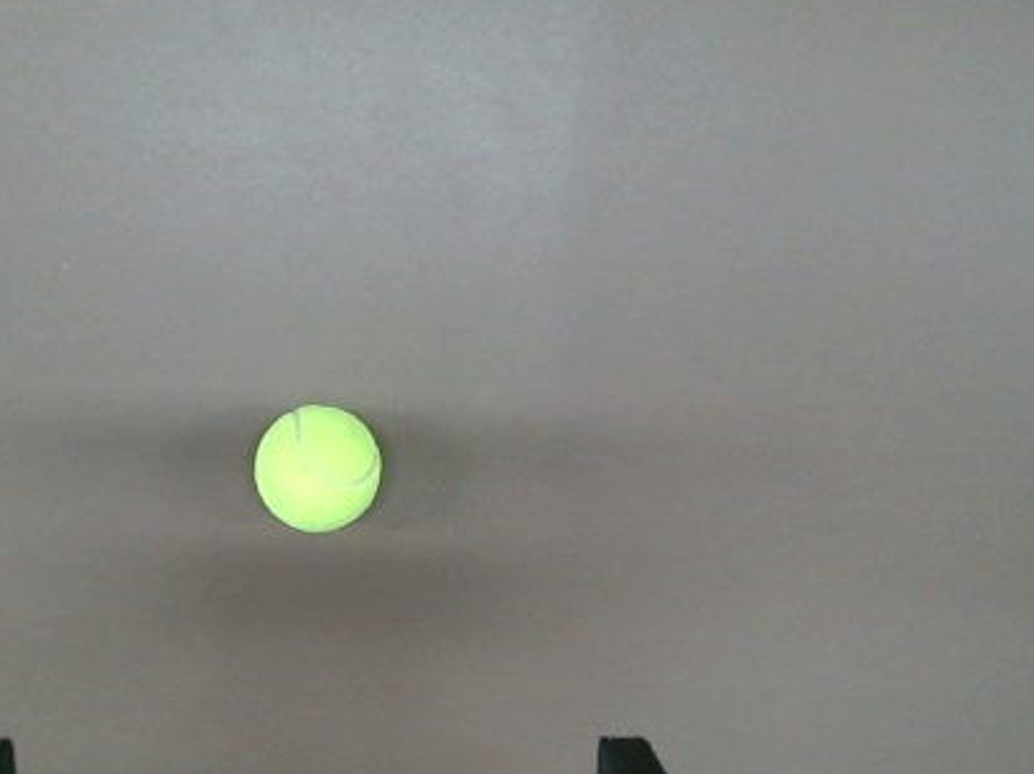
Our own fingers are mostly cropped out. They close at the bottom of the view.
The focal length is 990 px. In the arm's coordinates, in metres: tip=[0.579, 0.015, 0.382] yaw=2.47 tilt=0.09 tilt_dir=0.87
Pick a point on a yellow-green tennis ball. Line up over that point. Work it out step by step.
Yellow-green tennis ball: at (317, 451)
Going straight down, the gripper lands at: (354, 377)
Error right in the picture ~ -0.017 m
Error up in the picture ~ -0.021 m
Picture right, in the arm's axes = (cos(yaw), sin(yaw)) = (cos(2.47), sin(2.47)) = (-0.783, 0.622)
Picture up, in the arm's axes = (-sin(yaw), cos(yaw)) = (-0.622, -0.783)
Move = error right * picture right + error up * picture up = -0.017 * (-0.783, 0.622) + (-0.021) * (-0.622, -0.783) = (0.026, 0.006) m
Target = tip + move = (0.579, 0.015) + (0.026, 0.006) = (0.605, 0.021) m
Length of the move = sqrt(0.026**2 + 0.006**2) = 0.027 m
Lined up already (within 0.02 m)? 0.027 >= 0.02, so no
